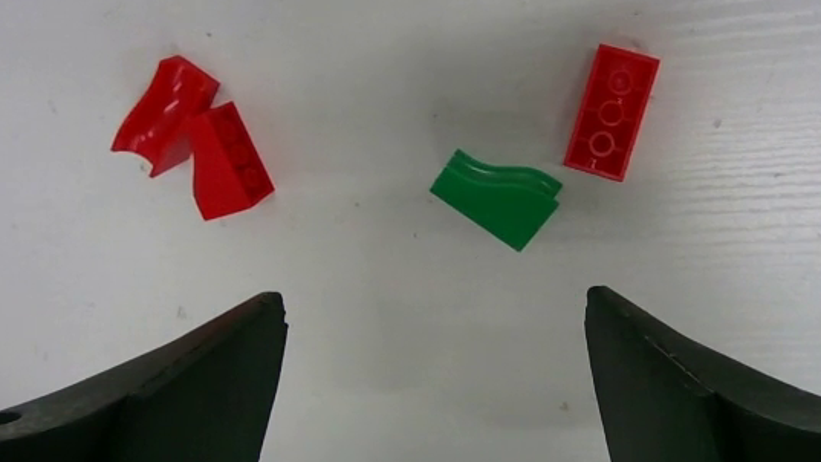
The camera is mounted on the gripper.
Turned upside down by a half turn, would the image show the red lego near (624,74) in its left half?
yes
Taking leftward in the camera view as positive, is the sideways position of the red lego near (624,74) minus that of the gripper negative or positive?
negative
